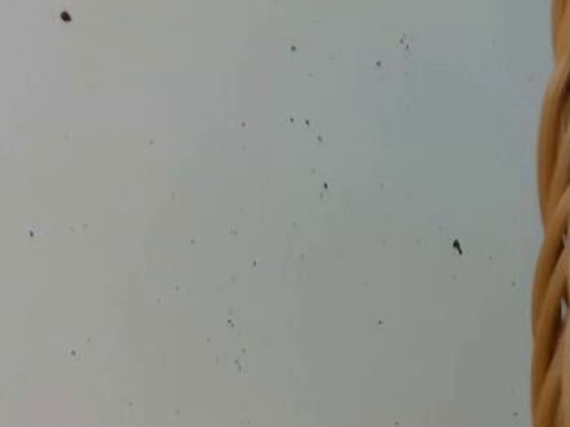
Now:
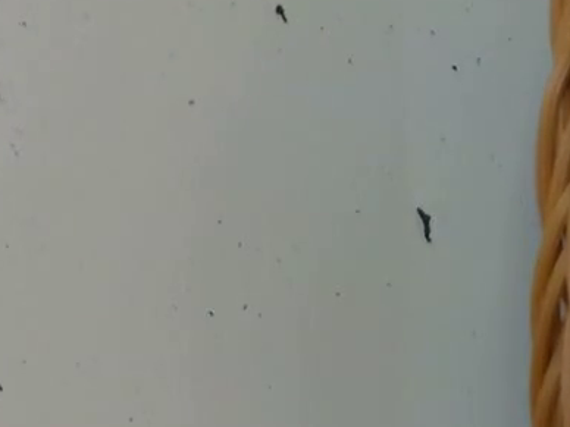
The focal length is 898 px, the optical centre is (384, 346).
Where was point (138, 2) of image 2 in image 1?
[347, 241]
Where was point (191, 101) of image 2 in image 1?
[384, 322]
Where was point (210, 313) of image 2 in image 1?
out of view
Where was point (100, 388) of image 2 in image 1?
out of view
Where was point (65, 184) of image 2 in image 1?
[278, 392]
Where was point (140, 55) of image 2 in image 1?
[345, 284]
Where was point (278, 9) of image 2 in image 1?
[459, 244]
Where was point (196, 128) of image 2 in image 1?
[386, 344]
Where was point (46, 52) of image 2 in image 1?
[273, 284]
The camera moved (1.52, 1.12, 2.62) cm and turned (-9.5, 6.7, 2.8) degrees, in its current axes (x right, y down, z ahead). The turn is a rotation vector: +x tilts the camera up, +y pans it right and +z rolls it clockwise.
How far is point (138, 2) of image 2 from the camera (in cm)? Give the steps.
Match in image 1: (347, 241)
Lens distortion: small
Corrected for the turn = (347, 241) rotated by (9.5, -6.7, -2.8) degrees = (228, 88)
Disparity in x = 228 − 138 = 90 px
Pixels from centre = 228 − 384 = -156 px
Depth = (focal length × move right − pixels from centre × move ahead) ÷ disparity = (898 × 1.52 − (-156) × 2.62) ÷ 90 = (1364.96 − (-408.72)) ÷ 90 = 1773.68 ÷ 90 = 19.7 cm
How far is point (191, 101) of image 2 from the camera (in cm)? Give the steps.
Match in image 1: (384, 322)
Lens distortion: small
Corrected for the turn = (384, 322) rotated by (9.5, -6.7, -2.8) degrees = (272, 173)
Disparity in x = 272 − 191 = 81 px
Pixels from centre = 272 − 384 = -112 px
Depth = (focal length × move right − pixels from centre × move ahead) ÷ disparity = (898 × 1.52 − (-112) × 2.62) ÷ 81 = (1364.96 − (-293.44)) ÷ 81 = 1658.4 ÷ 81 = 20.5 cm
